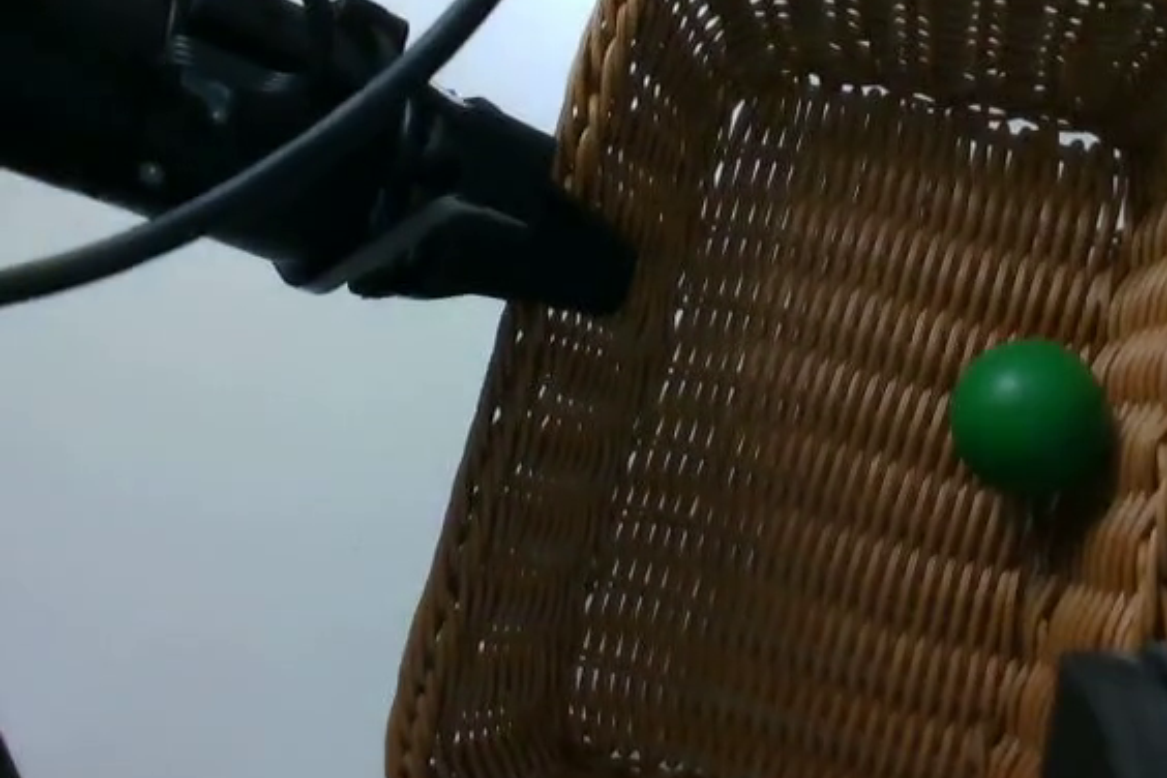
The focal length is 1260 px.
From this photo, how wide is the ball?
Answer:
4.6 cm.
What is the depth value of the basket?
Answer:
42.4 cm.
